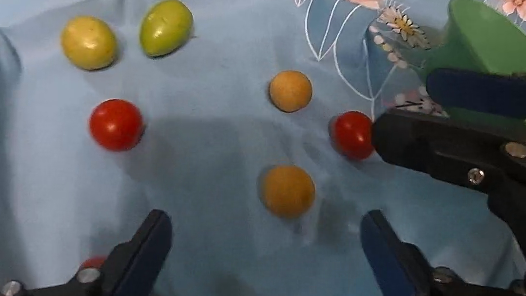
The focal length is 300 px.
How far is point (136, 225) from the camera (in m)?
0.133
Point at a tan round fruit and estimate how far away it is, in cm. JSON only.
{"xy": [290, 86], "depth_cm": 17.9}
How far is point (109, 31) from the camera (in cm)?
16.6
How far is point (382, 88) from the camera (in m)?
0.199
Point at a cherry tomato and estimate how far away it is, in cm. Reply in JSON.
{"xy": [117, 126], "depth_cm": 13.8}
